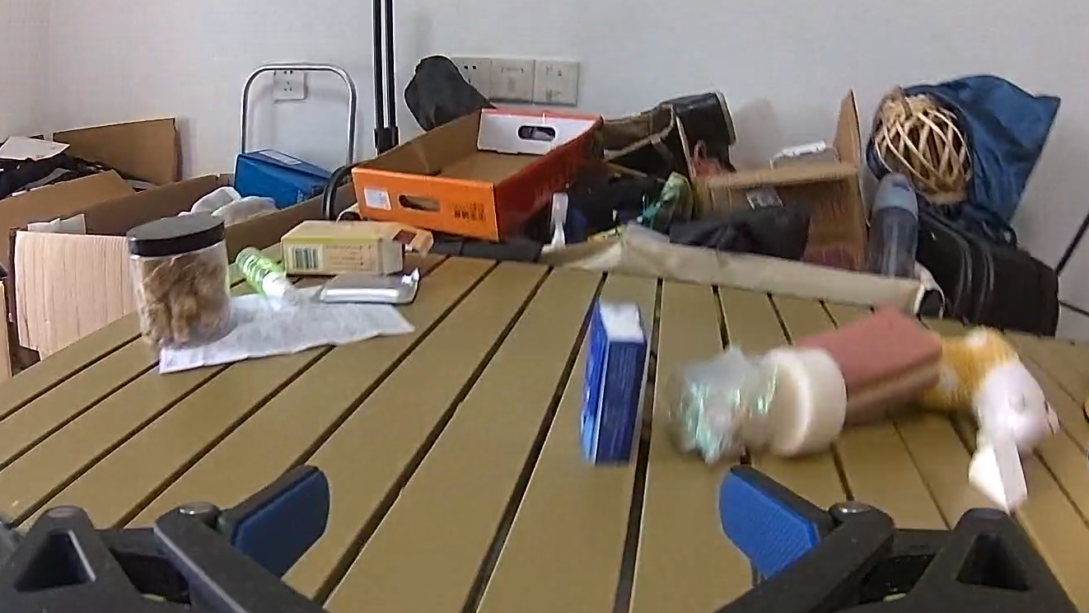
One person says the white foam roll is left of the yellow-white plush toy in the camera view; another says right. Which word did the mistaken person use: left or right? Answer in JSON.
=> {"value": "right"}
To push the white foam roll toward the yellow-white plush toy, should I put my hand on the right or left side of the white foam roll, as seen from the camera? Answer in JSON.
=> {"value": "left"}
